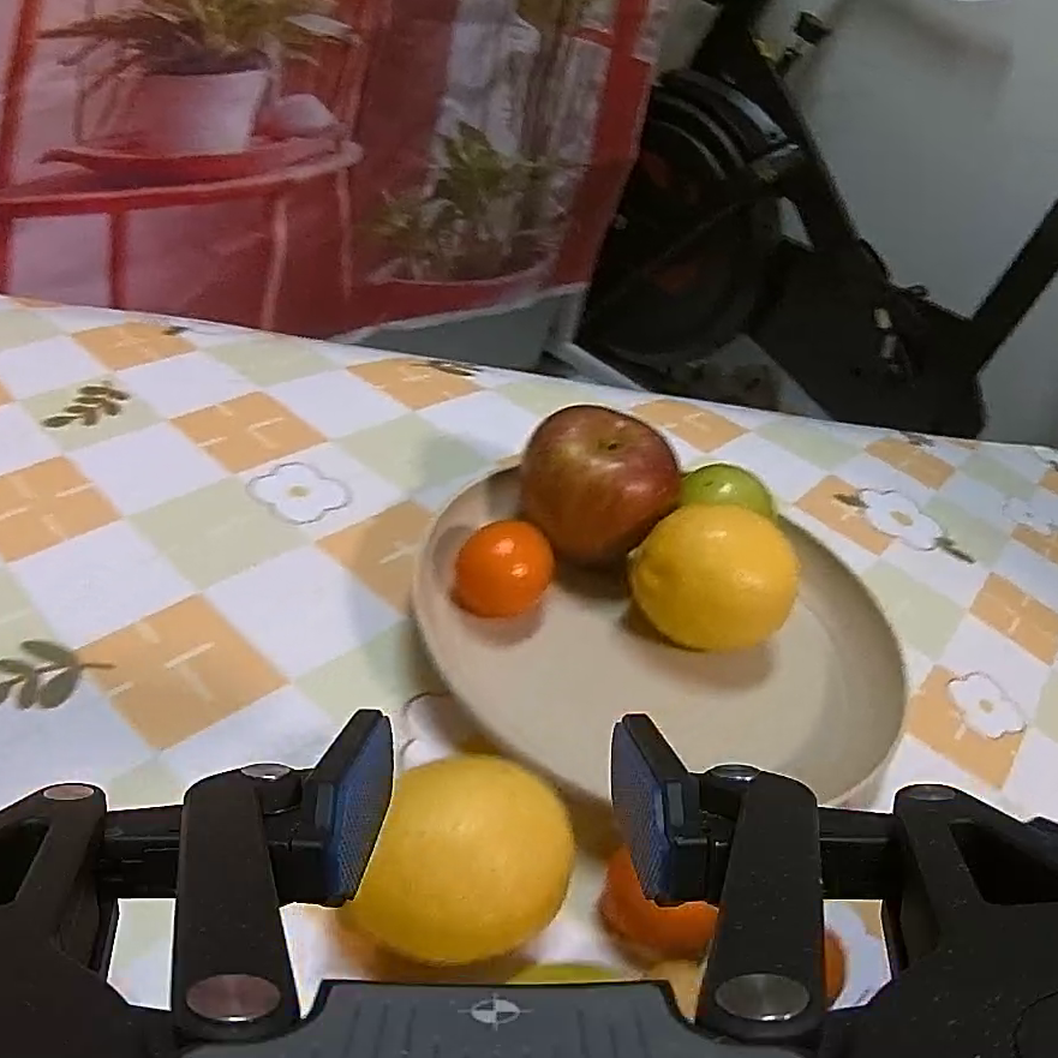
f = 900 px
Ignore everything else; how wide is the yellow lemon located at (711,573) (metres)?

~0.064 m

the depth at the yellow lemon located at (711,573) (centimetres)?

~31.7 cm

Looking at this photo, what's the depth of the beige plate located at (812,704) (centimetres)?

~33.7 cm

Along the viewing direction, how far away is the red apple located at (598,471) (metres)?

~0.343 m

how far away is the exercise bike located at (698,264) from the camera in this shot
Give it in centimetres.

~137.1 cm

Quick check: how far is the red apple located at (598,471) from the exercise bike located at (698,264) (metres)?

~1.136 m

